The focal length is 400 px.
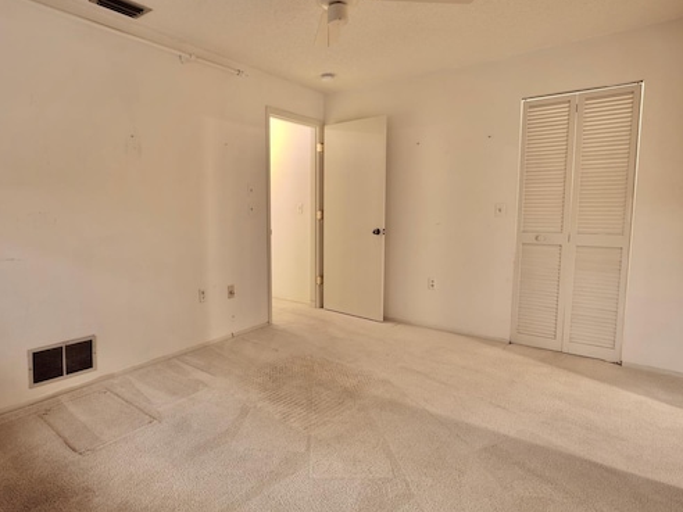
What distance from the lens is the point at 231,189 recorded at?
340 centimetres

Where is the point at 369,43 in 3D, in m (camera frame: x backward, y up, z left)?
(-2.96, 1.59, -0.20)

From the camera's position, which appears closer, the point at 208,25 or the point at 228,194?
the point at 208,25

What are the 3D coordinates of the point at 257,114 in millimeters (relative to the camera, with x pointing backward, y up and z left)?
(-3573, 1310, 787)

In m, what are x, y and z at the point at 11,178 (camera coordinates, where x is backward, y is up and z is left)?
(-2.09, 0.44, 1.89)

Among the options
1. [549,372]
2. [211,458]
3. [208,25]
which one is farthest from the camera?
[549,372]

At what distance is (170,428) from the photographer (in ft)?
6.85

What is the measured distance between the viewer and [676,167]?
9.49 feet

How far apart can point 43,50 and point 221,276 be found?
1994 millimetres

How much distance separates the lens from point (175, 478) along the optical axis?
172 centimetres

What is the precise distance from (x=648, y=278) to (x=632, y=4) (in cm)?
180

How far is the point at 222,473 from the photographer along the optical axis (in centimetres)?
176

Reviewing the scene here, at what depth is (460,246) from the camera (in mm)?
3760

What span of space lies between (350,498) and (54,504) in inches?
46.9

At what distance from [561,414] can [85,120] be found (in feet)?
11.1

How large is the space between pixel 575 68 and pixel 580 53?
0.11 m

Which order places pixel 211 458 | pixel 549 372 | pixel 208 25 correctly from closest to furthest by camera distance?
pixel 211 458 < pixel 208 25 < pixel 549 372

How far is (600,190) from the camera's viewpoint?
3.17m

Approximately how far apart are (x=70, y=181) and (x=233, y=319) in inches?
69.4

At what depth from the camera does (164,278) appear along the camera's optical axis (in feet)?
9.61

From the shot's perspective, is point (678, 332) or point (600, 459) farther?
point (678, 332)

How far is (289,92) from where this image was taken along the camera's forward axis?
3894 mm

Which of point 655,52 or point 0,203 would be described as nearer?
point 0,203
